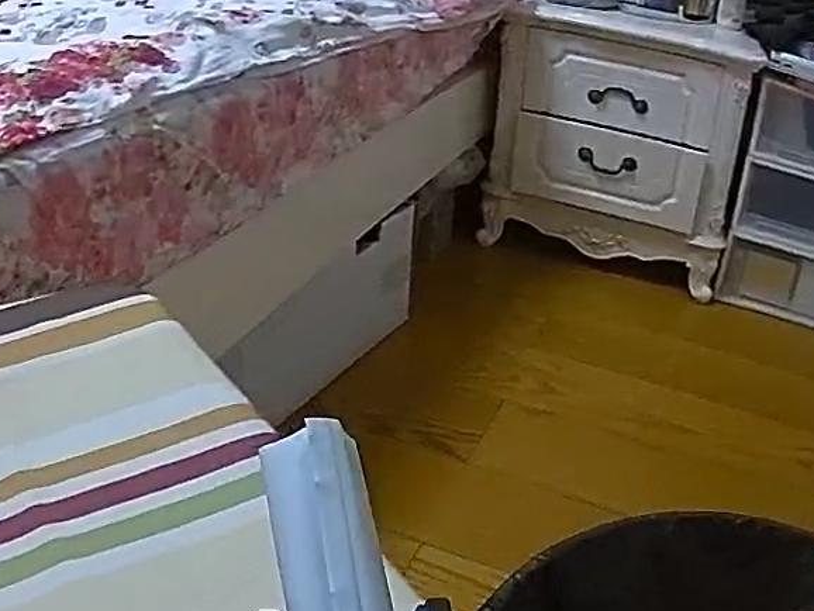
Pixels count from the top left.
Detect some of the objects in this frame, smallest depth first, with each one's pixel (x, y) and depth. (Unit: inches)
1. white storage box: [361, 297]; 56.8 in
2. white nightstand: [618, 133]; 63.9 in

